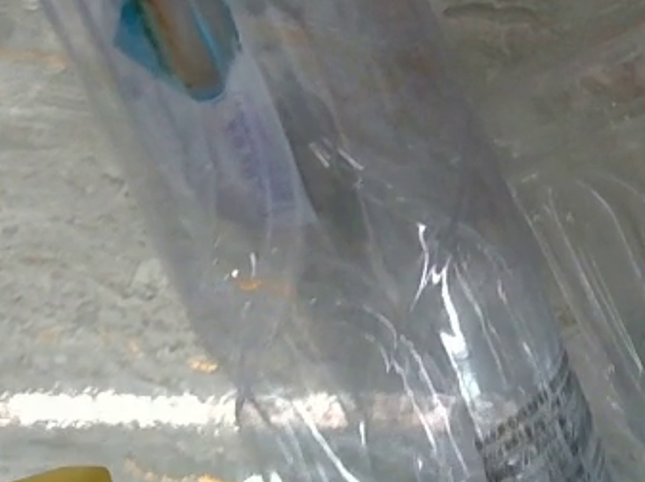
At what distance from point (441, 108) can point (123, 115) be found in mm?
64

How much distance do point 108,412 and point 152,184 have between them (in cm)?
5.2

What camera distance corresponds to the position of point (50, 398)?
6.69 inches

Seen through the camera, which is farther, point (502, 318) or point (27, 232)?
point (27, 232)

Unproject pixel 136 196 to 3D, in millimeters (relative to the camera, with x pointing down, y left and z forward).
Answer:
(-9, 38, 157)

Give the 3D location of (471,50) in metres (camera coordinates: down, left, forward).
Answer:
(-0.037, -0.029, 0.142)

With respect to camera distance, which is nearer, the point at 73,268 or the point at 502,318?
the point at 502,318

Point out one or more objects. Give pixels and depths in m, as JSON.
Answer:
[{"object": "crumpled bottle", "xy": [355, 222], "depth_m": 0.144}]

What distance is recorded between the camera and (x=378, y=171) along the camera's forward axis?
143 millimetres

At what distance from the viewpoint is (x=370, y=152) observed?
144 millimetres

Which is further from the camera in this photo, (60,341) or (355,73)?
(60,341)

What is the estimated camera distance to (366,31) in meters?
0.143

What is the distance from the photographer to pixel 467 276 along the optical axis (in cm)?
14.3

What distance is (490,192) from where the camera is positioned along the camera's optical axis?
0.478 ft

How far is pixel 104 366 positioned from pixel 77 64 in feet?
0.211

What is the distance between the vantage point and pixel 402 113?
0.144 metres

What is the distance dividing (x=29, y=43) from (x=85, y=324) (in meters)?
0.060

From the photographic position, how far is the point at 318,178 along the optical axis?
144mm
